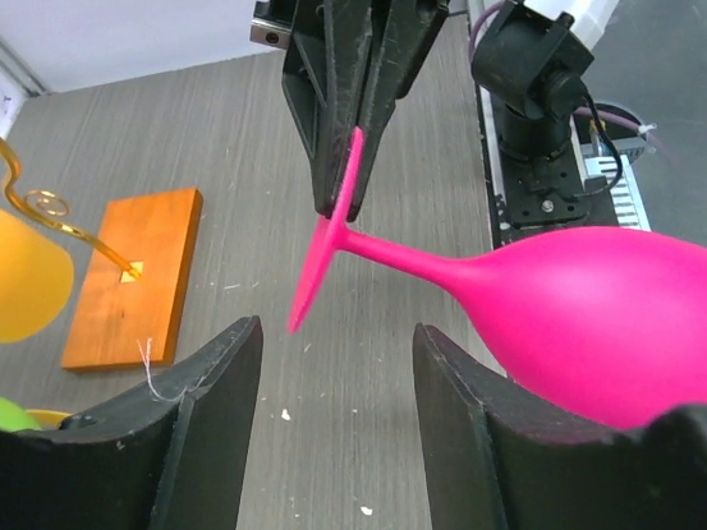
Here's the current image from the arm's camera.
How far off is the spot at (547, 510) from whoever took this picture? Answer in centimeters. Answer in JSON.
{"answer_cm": 5.6}
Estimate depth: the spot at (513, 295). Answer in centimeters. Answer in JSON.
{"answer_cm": 17.3}
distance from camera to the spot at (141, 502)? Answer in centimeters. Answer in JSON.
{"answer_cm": 6.0}
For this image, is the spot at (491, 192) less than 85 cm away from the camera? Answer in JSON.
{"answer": true}
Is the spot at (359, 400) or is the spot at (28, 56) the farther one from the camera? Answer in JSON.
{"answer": "spot at (28, 56)"}
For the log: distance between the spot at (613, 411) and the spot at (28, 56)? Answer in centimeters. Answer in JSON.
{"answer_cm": 96.5}
